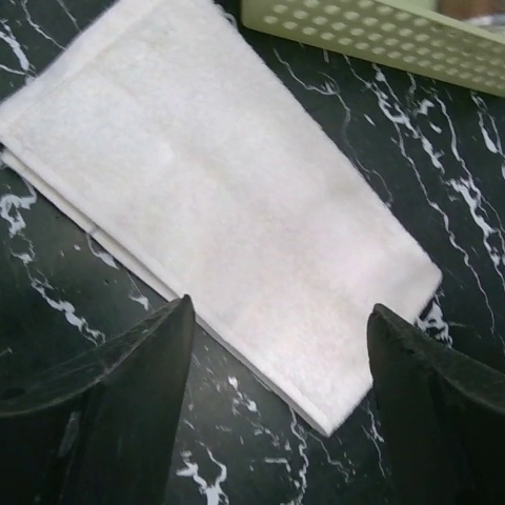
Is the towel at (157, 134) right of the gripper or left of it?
left
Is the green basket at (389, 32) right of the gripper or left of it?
right
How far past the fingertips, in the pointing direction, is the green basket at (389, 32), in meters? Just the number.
0.24
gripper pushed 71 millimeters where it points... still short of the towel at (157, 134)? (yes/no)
Yes.
